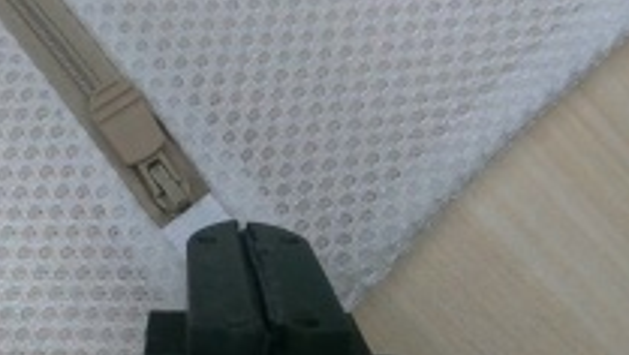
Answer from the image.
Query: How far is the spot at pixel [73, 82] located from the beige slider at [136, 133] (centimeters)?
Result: Just about 1.8 cm.
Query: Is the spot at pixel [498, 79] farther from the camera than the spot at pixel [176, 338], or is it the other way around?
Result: The spot at pixel [498, 79] is further.
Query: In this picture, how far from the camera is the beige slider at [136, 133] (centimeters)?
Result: 13.2 cm.
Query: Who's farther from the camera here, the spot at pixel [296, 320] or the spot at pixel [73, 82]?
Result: Farther: the spot at pixel [73, 82]
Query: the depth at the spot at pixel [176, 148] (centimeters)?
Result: 13.4 cm.
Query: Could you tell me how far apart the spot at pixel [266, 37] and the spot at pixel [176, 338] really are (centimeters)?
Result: About 8.6 cm.
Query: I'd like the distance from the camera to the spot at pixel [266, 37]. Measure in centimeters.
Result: Maybe 14.4 cm.
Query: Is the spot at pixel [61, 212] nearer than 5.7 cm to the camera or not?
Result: no
